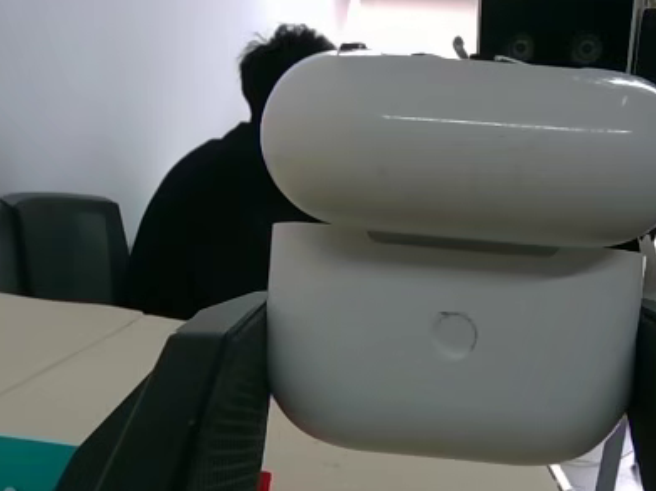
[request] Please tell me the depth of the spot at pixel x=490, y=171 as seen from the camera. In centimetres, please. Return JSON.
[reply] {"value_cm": 7.6}
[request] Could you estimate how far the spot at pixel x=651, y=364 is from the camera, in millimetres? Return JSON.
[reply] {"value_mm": 83}
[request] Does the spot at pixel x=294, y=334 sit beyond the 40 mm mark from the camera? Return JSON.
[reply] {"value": true}
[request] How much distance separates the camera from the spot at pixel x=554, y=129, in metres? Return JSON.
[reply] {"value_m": 0.074}
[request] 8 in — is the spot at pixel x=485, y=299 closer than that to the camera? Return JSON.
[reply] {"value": true}
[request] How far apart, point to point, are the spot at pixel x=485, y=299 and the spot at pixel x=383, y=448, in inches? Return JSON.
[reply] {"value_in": 1.0}
